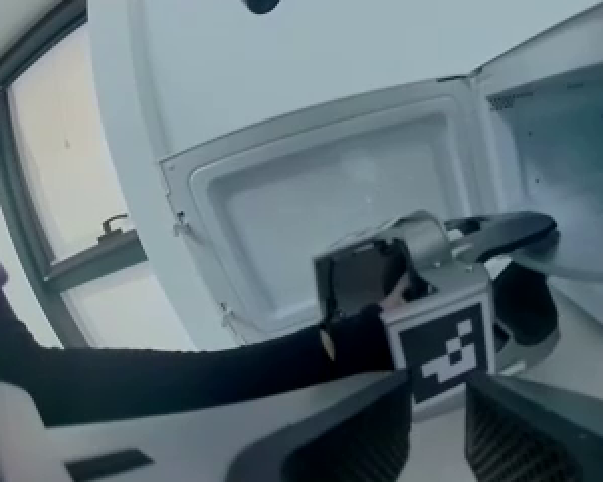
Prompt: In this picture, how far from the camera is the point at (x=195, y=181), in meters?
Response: About 0.315 meters from the camera.

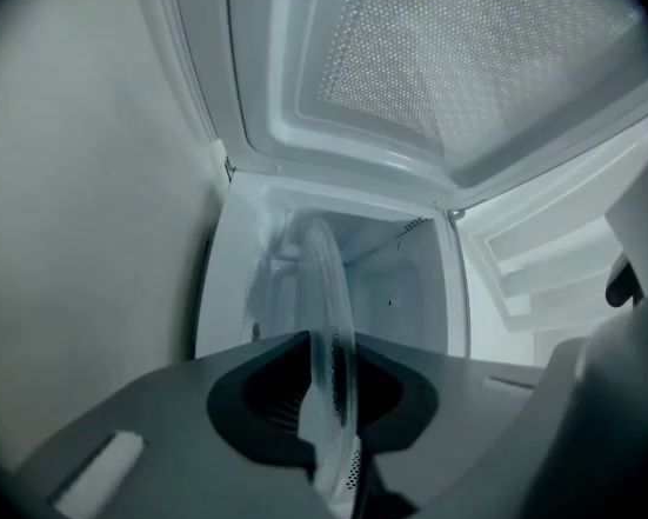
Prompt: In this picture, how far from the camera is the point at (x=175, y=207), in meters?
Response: About 0.089 meters from the camera.

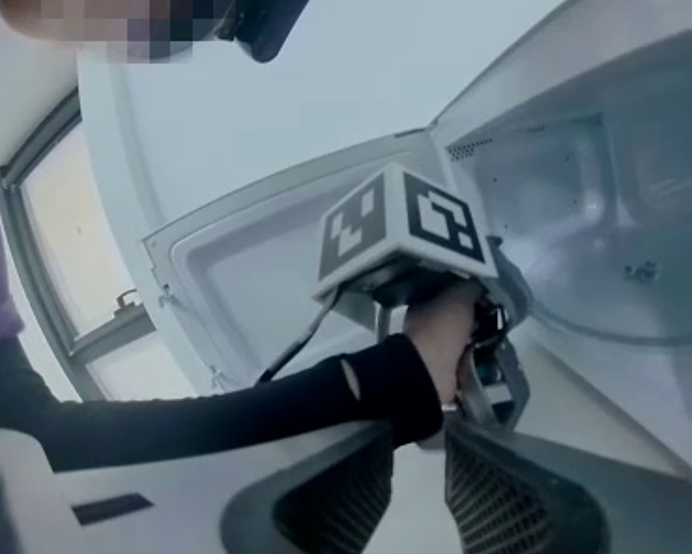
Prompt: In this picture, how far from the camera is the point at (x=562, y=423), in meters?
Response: About 0.156 meters from the camera.

